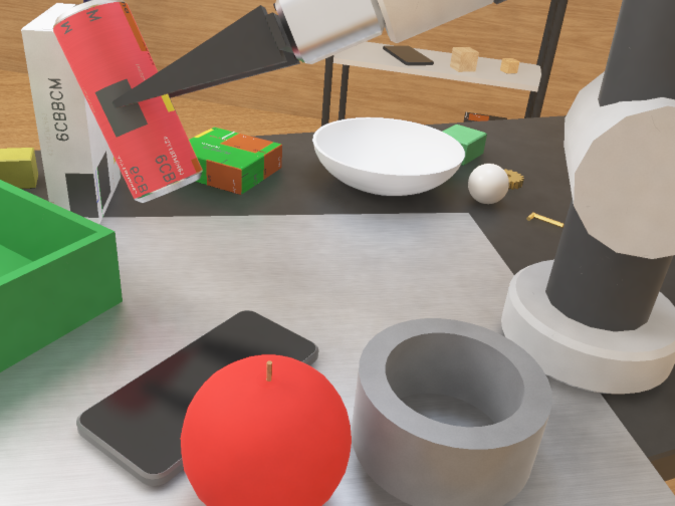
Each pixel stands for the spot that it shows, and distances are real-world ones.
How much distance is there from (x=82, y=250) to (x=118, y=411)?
0.11 m

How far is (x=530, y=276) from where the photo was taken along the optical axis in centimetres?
48.3

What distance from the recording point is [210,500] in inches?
11.72

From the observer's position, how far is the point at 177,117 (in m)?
0.47

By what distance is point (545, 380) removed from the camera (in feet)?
1.20

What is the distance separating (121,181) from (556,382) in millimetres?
441

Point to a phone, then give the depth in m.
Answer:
(168,389), 0.393 m

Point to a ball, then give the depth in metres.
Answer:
[488,184], 0.640 metres

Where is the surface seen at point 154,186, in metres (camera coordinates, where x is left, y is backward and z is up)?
(0.126, -0.459, 0.046)

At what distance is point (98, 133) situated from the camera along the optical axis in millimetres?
560

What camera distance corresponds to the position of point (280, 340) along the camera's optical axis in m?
0.44

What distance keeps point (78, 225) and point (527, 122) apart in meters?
0.64

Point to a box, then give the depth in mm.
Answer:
(66, 125), 523 mm

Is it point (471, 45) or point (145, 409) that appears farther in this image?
point (471, 45)

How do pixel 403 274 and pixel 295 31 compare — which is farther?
pixel 403 274

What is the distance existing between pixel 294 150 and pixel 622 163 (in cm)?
44.2

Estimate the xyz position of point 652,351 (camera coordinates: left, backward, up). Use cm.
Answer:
(-19.8, -41.7, -6.2)

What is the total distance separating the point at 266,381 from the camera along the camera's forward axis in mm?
306

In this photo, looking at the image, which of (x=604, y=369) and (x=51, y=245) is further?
(x=51, y=245)

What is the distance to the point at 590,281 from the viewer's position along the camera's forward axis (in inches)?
16.61
